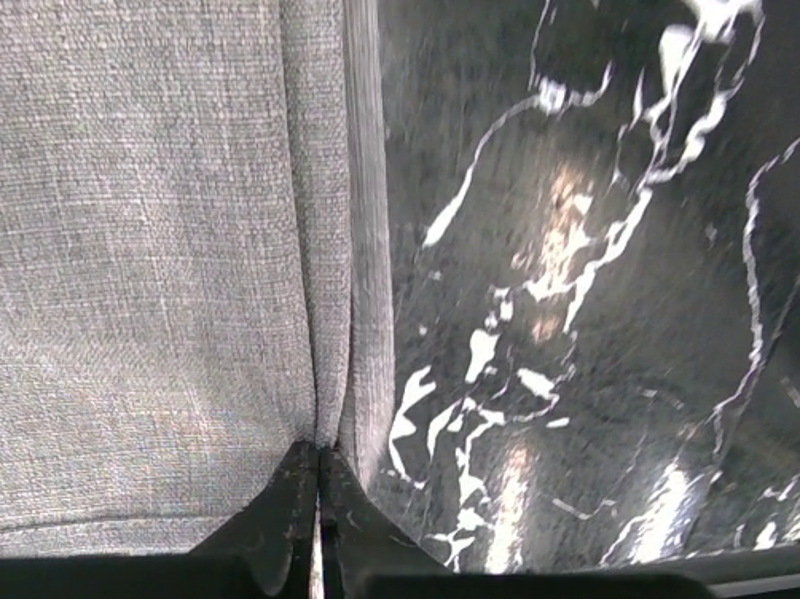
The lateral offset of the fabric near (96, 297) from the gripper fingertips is 47 millimeters to the left.
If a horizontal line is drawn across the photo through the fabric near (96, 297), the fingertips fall below it.
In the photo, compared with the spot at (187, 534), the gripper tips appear higher.
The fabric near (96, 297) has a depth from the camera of 128 millimeters.
